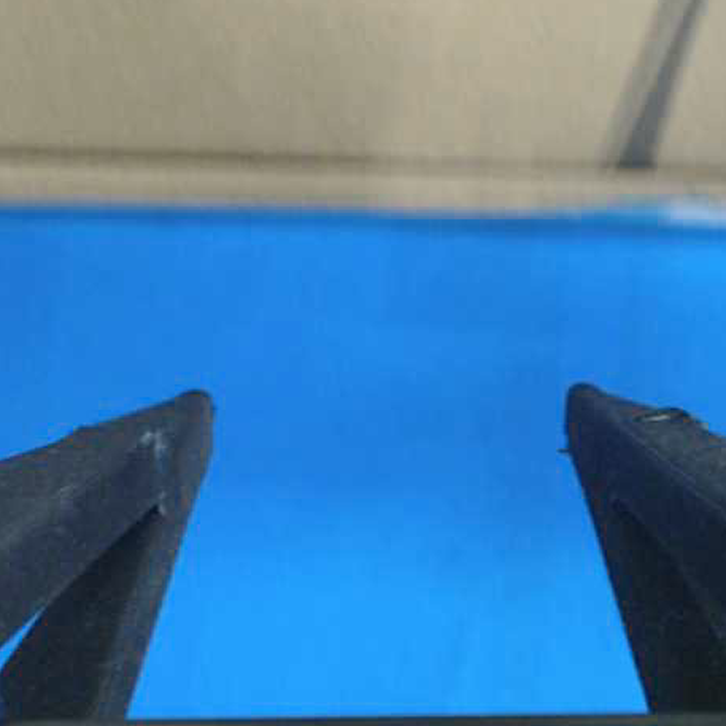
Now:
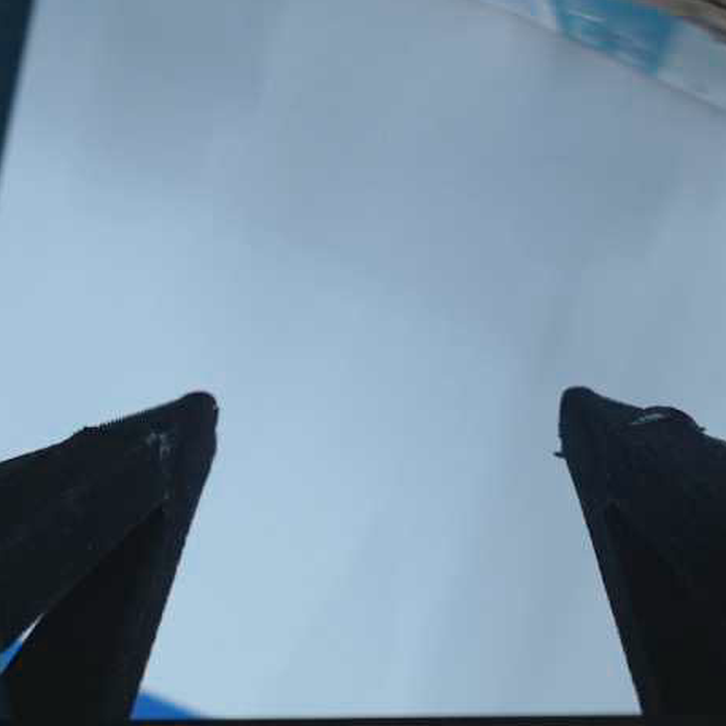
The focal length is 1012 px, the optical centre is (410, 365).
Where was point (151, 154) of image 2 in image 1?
out of view
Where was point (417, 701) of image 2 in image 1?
out of view
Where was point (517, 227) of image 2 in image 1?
out of view
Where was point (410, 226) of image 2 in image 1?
out of view
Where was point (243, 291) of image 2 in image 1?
out of view
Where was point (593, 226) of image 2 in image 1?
out of view
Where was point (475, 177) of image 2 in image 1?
out of view
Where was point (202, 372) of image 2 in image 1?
out of view
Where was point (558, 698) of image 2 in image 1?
out of view
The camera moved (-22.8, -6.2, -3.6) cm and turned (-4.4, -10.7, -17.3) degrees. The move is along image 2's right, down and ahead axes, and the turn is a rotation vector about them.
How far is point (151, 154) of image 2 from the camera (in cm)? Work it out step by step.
In image 1: out of view, so can't triangulate
Estimated depth ≈ 22.1 cm
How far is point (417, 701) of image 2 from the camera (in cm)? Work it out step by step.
In image 1: out of view, so can't triangulate
Estimated depth ≈ 25.1 cm
